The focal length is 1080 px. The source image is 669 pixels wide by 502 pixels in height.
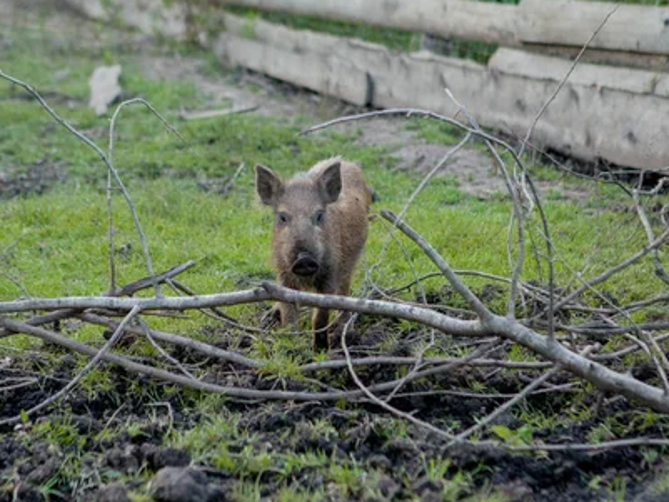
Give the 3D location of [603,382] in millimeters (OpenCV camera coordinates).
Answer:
(940, 461, 3794)

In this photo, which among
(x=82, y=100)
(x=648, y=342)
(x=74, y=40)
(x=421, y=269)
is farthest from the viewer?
(x=74, y=40)

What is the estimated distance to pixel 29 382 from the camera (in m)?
4.58

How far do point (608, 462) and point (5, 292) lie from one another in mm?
3601

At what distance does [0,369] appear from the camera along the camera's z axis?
186 inches

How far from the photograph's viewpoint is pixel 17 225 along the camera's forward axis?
7080mm

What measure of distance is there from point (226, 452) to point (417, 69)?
5.93 m

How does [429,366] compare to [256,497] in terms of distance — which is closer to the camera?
[256,497]

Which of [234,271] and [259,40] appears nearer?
[234,271]

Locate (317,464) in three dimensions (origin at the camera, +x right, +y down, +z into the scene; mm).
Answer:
(-60, 771, 3885)

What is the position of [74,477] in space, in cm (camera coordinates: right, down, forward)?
(-94, 82, 388)

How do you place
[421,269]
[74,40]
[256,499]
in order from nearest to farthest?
[256,499] < [421,269] < [74,40]

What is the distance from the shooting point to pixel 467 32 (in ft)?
29.7

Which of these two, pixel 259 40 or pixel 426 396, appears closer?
pixel 426 396

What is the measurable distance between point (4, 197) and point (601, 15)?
4.57 m

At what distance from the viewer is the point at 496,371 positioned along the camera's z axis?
180 inches

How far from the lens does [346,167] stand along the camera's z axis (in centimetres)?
629

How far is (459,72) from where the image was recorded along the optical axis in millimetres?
8904

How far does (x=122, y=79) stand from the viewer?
10.9 m

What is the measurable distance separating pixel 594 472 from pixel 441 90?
5577 mm

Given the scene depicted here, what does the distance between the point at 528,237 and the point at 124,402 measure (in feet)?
9.22

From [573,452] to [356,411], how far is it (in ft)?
2.77

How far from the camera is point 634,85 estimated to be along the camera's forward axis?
7.51 m
